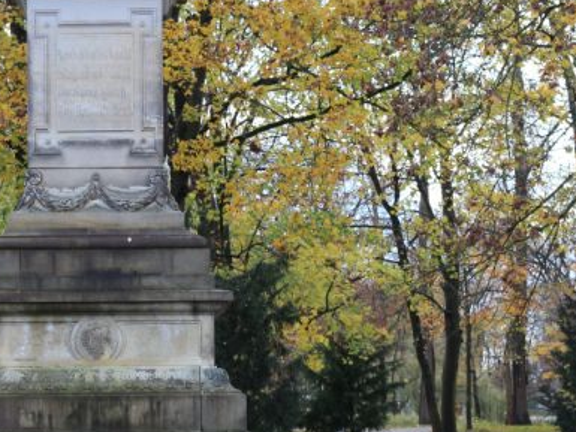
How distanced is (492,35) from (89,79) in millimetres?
5874

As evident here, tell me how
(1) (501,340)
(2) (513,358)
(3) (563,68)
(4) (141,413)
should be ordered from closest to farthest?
(4) (141,413), (3) (563,68), (2) (513,358), (1) (501,340)

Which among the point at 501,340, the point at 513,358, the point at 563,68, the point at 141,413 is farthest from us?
the point at 501,340

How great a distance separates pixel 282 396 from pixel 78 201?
957cm

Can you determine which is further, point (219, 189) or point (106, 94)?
point (219, 189)

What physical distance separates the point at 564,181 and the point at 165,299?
30.2 ft

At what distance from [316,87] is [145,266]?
729 cm

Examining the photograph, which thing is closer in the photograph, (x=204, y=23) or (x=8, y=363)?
(x=8, y=363)

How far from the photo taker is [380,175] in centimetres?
2962

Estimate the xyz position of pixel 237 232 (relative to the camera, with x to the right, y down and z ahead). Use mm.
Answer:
(-885, 286, 28221)

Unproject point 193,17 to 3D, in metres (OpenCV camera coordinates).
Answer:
(-1.15, -2.44, 19.84)

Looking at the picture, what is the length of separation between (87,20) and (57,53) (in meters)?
0.38

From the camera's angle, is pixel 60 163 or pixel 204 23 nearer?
pixel 60 163

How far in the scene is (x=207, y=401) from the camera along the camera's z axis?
12837 mm

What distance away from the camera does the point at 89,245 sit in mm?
13185

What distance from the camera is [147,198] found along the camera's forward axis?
535 inches

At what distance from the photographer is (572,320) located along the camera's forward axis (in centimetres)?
2258

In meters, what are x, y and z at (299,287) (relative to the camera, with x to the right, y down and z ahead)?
(0.18, 1.14, 25.96)

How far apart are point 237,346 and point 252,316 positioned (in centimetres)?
47

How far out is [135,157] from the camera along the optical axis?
13.7 m

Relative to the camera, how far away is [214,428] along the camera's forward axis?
12.8 meters

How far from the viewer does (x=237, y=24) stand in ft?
69.9

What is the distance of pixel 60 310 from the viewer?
13.0 meters
